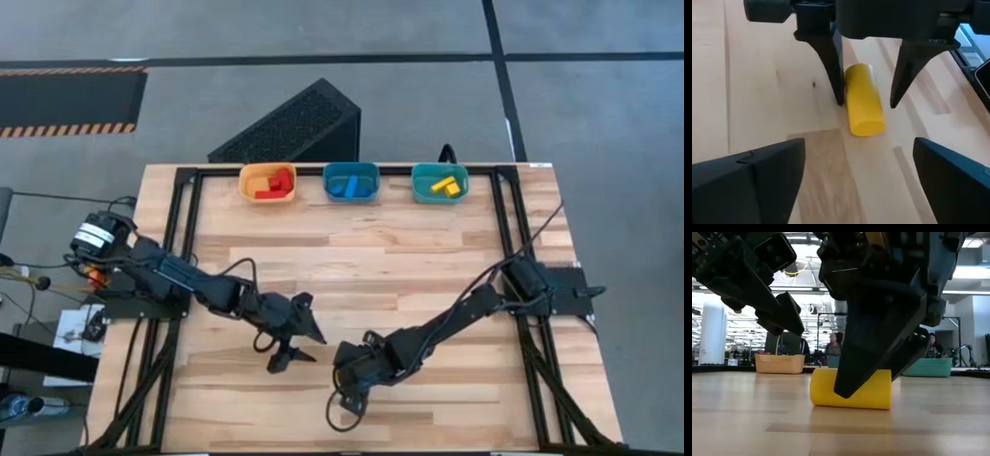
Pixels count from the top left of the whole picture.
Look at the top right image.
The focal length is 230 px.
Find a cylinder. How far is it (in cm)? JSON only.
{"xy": [863, 110], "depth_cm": 19.1}
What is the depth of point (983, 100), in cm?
27.6
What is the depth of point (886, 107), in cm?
23.3
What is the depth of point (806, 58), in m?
0.240
